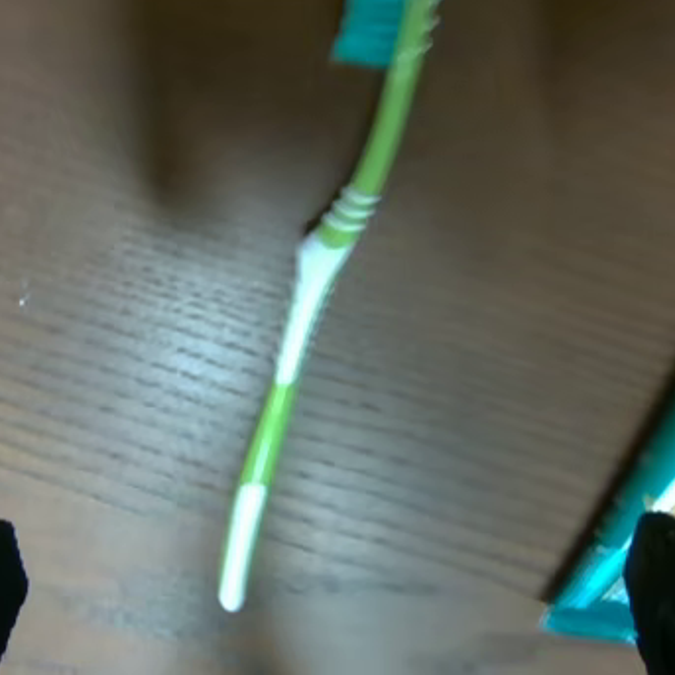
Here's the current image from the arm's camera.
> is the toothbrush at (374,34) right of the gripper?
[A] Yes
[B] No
A
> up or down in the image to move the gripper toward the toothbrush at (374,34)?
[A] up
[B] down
A
